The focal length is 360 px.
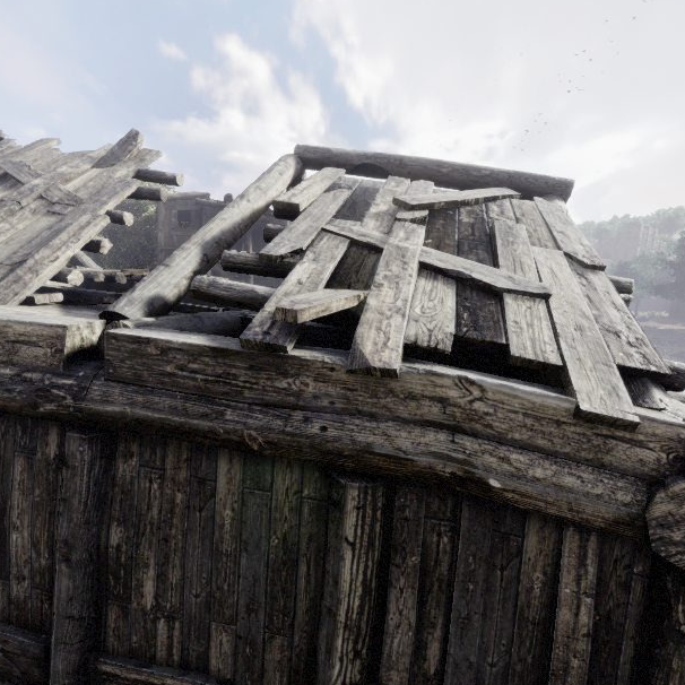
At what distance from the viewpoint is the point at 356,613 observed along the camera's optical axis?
2.69 m

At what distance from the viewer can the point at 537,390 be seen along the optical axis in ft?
8.10

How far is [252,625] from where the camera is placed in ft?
9.86

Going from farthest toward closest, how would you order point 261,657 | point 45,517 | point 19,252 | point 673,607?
1. point 19,252
2. point 45,517
3. point 261,657
4. point 673,607

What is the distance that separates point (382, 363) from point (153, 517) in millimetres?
2352

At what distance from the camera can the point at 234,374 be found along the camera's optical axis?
2.79m

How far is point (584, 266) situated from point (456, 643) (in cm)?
379

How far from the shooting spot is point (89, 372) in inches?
122

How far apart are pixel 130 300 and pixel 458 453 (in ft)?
10.8

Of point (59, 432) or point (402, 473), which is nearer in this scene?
point (402, 473)

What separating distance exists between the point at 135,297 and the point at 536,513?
156 inches

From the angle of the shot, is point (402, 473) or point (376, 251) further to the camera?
point (376, 251)

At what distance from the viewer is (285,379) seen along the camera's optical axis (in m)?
2.74

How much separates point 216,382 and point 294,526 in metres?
1.29

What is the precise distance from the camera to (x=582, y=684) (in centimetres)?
245

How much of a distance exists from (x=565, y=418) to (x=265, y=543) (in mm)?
2444

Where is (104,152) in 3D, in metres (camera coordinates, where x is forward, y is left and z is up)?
(7.28, 4.68, 3.75)

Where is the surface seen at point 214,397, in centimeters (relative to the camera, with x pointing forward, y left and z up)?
(284, 100, -43)

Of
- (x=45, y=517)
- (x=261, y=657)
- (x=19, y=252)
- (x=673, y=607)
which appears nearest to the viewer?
(x=673, y=607)

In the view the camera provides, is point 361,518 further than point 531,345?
No

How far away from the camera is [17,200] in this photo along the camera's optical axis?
19.1 feet

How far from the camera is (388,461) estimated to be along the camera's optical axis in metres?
2.58

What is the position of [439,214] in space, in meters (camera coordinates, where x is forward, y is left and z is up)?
(5.01, -1.35, 1.78)
